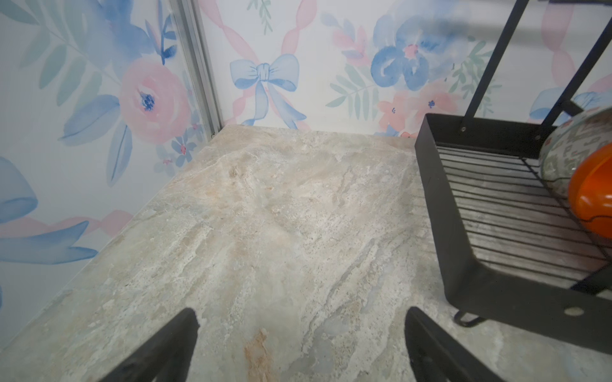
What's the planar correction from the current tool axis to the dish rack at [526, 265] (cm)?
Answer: The gripper should go 23.1 centimeters right and 6.9 centimeters down.
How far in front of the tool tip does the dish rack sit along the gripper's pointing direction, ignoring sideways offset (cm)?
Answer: Looks like 10.2 centimeters.
